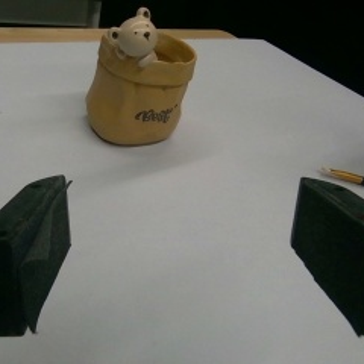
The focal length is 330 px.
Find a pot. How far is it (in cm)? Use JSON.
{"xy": [141, 91], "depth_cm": 25.3}
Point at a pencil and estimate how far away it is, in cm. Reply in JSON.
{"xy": [360, 181], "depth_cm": 32.8}
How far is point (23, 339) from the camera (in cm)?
15.4
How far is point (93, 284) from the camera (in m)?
0.183
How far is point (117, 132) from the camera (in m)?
0.273
